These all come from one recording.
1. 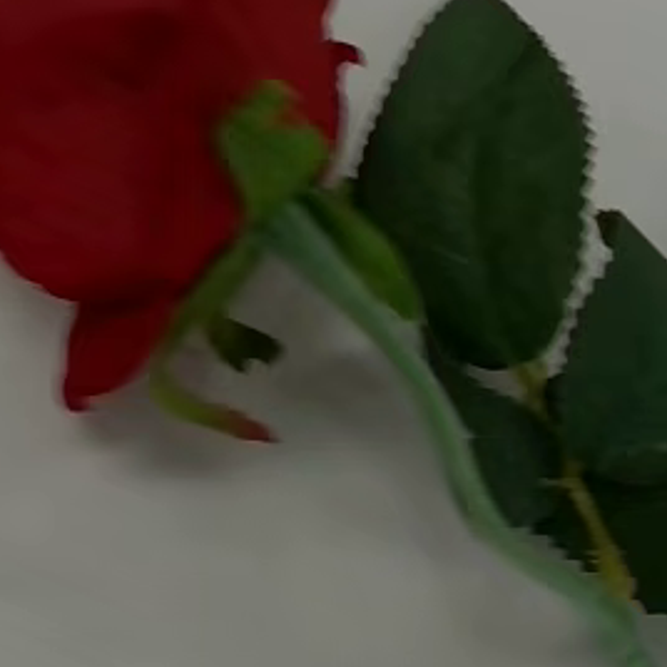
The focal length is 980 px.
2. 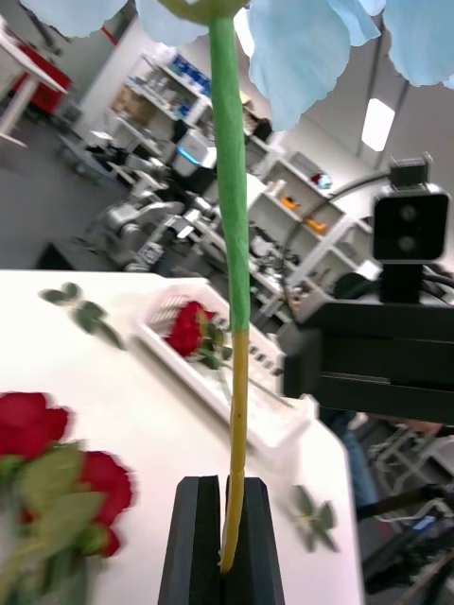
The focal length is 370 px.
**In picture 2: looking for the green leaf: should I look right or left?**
Left.

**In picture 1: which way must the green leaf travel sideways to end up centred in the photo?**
Left.

